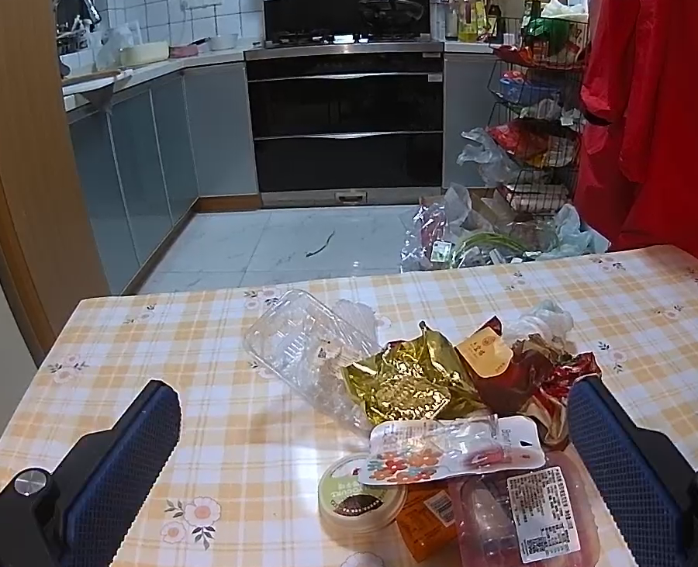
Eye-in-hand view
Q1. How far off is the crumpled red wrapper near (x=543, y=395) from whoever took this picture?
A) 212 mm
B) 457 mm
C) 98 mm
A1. B) 457 mm

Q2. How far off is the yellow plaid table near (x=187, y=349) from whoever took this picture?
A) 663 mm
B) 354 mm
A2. A) 663 mm

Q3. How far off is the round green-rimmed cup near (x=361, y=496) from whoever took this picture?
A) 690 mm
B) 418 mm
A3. B) 418 mm

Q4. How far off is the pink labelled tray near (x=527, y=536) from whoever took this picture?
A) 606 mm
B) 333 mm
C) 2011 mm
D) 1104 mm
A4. B) 333 mm

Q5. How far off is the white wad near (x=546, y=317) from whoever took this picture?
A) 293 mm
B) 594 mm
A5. B) 594 mm

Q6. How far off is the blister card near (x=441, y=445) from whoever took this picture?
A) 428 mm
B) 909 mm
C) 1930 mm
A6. A) 428 mm

